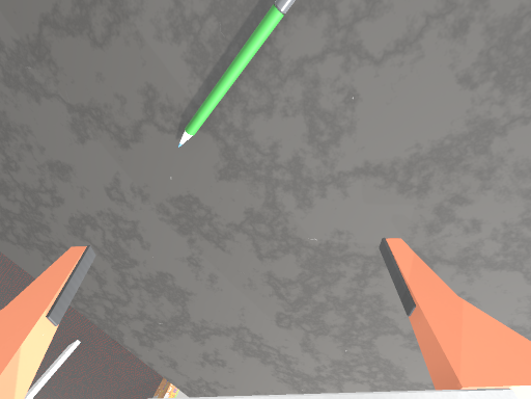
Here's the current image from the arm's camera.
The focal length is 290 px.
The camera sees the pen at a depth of 16.7 centimeters.
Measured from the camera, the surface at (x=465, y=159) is 16.8 centimeters away.
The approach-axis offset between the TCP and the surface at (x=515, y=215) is 5.5 centimeters.
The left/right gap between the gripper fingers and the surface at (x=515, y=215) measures 16.5 centimeters to the right.
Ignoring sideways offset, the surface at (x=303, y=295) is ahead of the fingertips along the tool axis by 7.1 centimeters.
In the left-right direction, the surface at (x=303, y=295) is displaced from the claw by 4.6 centimeters to the right.
